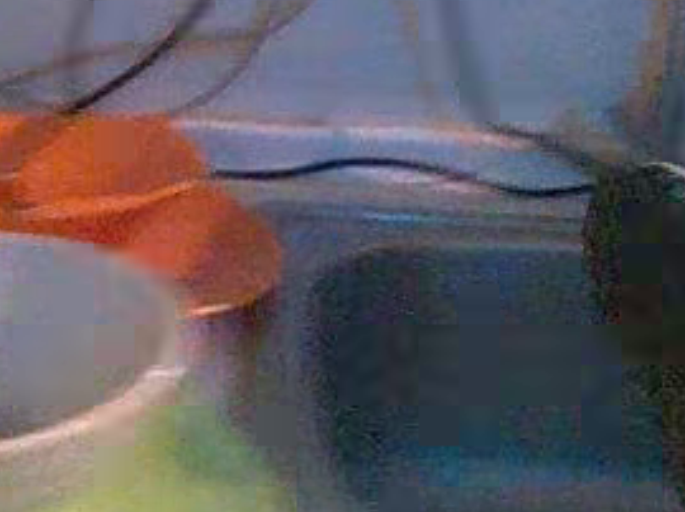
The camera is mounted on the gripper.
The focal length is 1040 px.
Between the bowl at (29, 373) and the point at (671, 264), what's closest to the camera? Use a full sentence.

Checking the bowl at (29, 373) against the point at (671, 264), the one with less depth is the point at (671, 264).

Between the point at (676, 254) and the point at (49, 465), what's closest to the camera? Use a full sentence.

Checking the point at (676, 254) against the point at (49, 465), the one with less depth is the point at (676, 254).

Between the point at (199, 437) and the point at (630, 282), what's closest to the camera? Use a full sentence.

Checking the point at (199, 437) against the point at (630, 282), the one with less depth is the point at (630, 282).

